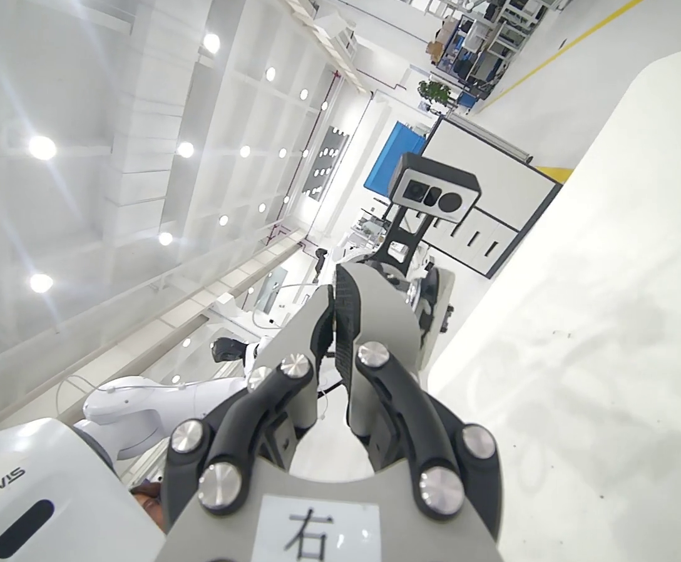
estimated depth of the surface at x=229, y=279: 217.3 in.
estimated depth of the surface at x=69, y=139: 92.9 in.
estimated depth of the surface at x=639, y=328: 9.5 in.
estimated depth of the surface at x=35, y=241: 97.0 in.
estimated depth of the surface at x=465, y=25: 162.3 in.
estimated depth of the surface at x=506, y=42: 163.3 in.
